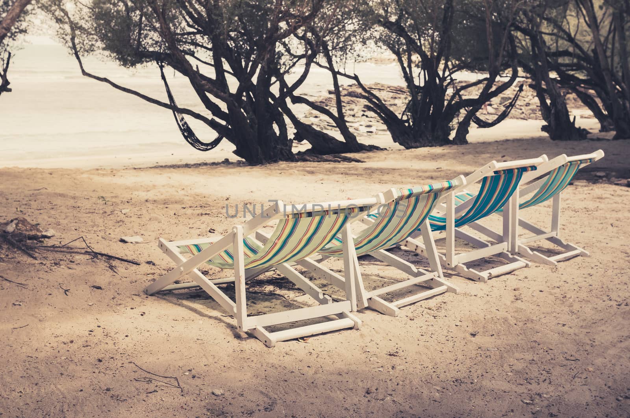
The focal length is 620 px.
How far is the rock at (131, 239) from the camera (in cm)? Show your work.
Endpoints: (119, 240), (143, 239)
Real span ≈ 20.4 cm
Apparent span = sqrt((143 - 119)^2 + (240 - 239)^2) = 24 px
Depth = focal length * real span / apparent span = 620 * 20.4 / 24 = 527.0 cm
